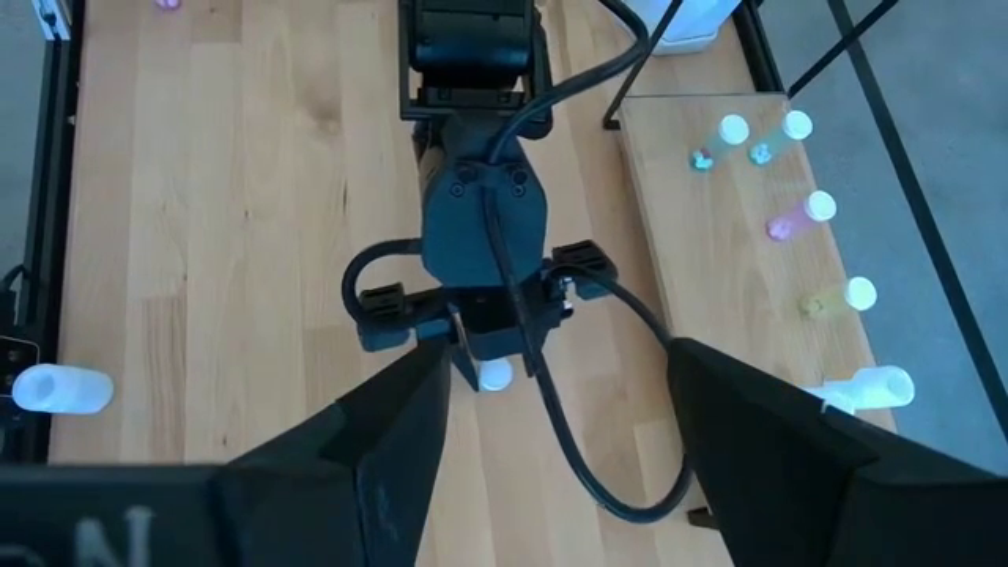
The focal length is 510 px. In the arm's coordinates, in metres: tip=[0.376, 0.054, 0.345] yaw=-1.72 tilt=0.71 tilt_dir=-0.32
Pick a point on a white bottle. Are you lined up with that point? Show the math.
White bottle: pixel (54, 388)
Going straight down, the gripper lands at: (454, 434)
Error right in the image ≈ -0.282 m
Error up in the image ≈ 0.024 m
Image right, in the arm's axes = (cos(yaw), sin(yaw)) = (cos(-1.72), sin(-1.72)) = (-0.149, -0.989)
Image up, in the arm's axes = (-sin(yaw), cos(yaw)) = (0.989, -0.149)
Move = error right × image right + error up × image up = -0.282 × (-0.149, -0.989) + 0.024 × (0.989, -0.149) = (0.066, 0.275) m
New position = tip + move = (0.376, 0.054) + (0.066, 0.275) = (0.442, 0.329) m
Length of the move = √(0.066² + 0.275²) = 0.283 m
Lined up (within 0.02 m)? 0.283 ≥ 0.02, so no
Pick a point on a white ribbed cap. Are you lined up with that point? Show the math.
White ribbed cap: pixel (733, 128)
Going straight down, the gripper lands at: (454, 434)
Error right in the image ≈ 0.232 m
Error up in the image ≈ 0.256 m
Image right, in the arm's axes = (cos(yaw), sin(yaw)) = (cos(-1.72), sin(-1.72)) = (-0.149, -0.989)
Image up, in the arm's axes = (-sin(yaw), cos(yaw)) = (0.989, -0.149)
Move = error right × image right + error up × image up = 0.232 × (-0.149, -0.989) + 0.256 × (0.989, -0.149) = (0.219, -0.268) m
New position = tip + move = (0.376, 0.054) + (0.219, -0.268) = (0.595, -0.214) m
Length of the move = √(0.219² + (-0.268)²) = 0.346 m
Lined up (within 0.02 m)? 0.346 ≥ 0.02, so no
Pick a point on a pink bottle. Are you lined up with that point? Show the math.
Pink bottle: pixel (813, 211)
Going straight down, the gripper lands at: (454, 434)
Error right in the image ≈ 0.301 m
Error up in the image ≈ 0.182 m
Image right, in the arm's axes = (cos(yaw), sin(yaw)) = (cos(-1.72), sin(-1.72)) = (-0.149, -0.989)
Image up, in the arm's axes = (-sin(yaw), cos(yaw)) = (0.989, -0.149)
Move = error right × image right + error up × image up = 0.301 × (-0.149, -0.989) + 0.182 × (0.989, -0.149) = (0.135, -0.325) m
New position = tip + move = (0.376, 0.054) + (0.135, -0.325) = (0.511, -0.271) m
Length of the move = √(0.135² + (-0.325)²) = 0.352 m
Lined up (within 0.02 m)? 0.352 ≥ 0.02, so no
